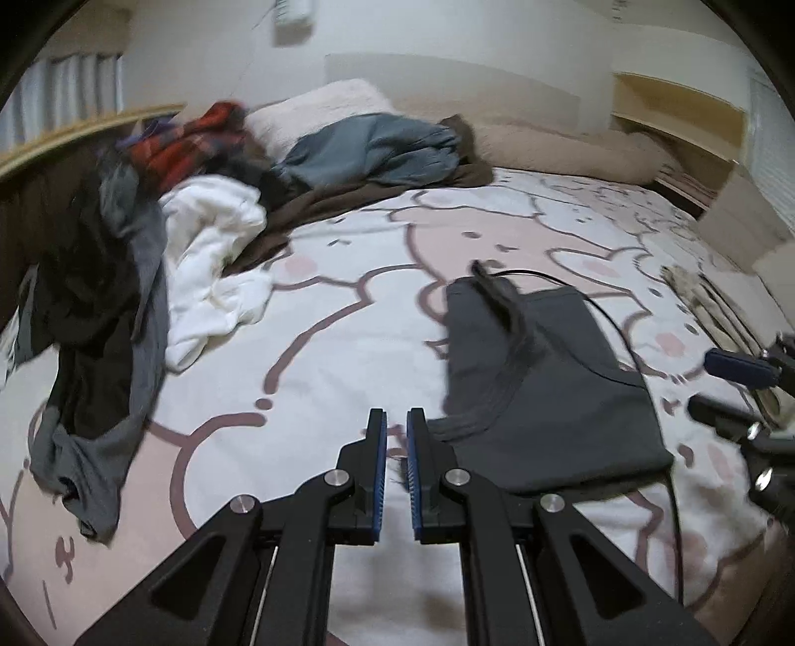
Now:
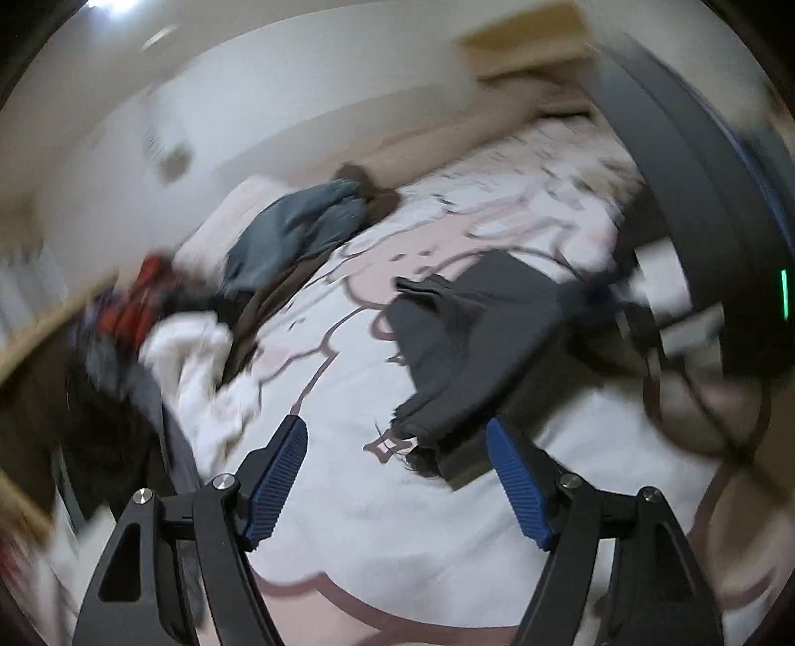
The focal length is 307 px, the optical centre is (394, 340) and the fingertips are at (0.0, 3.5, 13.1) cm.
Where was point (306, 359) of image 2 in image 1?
[334, 288]
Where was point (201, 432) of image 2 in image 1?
[188, 312]
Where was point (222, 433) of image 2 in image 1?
[211, 323]
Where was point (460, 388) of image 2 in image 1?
[498, 436]
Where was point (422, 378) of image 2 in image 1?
[462, 395]
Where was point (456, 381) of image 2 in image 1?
[498, 425]
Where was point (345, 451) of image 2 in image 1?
[344, 426]
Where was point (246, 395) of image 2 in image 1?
[254, 295]
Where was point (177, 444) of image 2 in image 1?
[156, 315]
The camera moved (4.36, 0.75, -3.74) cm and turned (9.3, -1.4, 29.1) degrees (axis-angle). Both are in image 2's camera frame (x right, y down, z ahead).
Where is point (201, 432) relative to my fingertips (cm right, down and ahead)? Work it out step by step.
Same point in image 1: (188, 312)
Lens distortion: too large to triangulate
Estimated depth ≈ 26.9 cm
Right of the camera ≈ -20.5 cm
Down from the camera ≈ 9.8 cm
Offset = (right, down, depth) - fingertips = (-20.5, 9.8, 26.9) - (0.0, 3.5, 13.1) = (-20.5, 6.3, 13.8) cm
Would closing now pinch that exact spot? no
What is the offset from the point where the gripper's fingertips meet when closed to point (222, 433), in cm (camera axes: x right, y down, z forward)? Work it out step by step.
Same point in image 1: (211, 323)
Lens distortion: too large to triangulate
Estimated depth ≈ 27.5 cm
Right of the camera ≈ -18.1 cm
Down from the camera ≈ 9.7 cm
Offset = (right, down, depth) - fingertips = (-18.1, 9.7, 27.5) - (0.0, 3.5, 13.1) = (-18.1, 6.2, 14.4) cm
Would closing now pinch that exact spot? no
